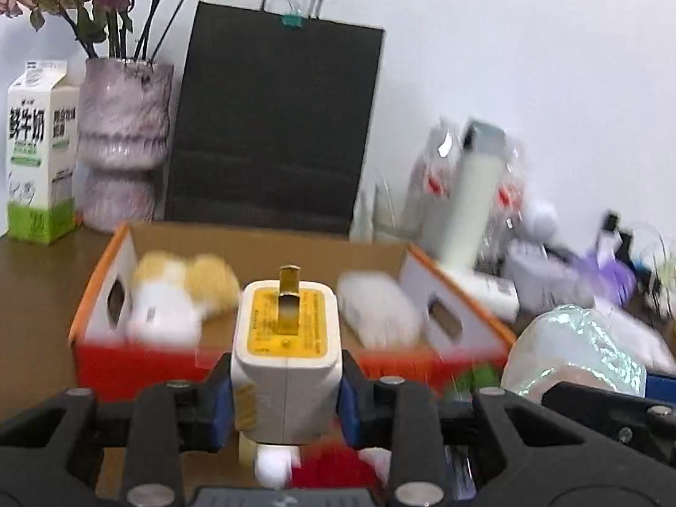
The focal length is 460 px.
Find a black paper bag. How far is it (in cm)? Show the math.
Pixel: (273, 121)
Edge pixels: (177, 104), (368, 138)
Size in pixels = sqrt((368 - 177)**2 + (138 - 104)**2) = 194 px
Actual size ~ 25.6 cm
Distance from the camera = focal length * actual size / size in pixels = 460 * 25.6 / 194 = 60.7 cm
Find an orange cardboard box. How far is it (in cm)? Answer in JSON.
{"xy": [88, 304], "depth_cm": 30.2}
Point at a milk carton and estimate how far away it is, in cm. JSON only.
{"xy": [40, 158], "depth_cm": 50.8}
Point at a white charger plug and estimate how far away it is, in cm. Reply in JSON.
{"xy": [284, 361], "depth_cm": 12.4}
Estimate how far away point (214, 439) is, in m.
0.096
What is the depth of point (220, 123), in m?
0.584
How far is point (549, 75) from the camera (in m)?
0.671
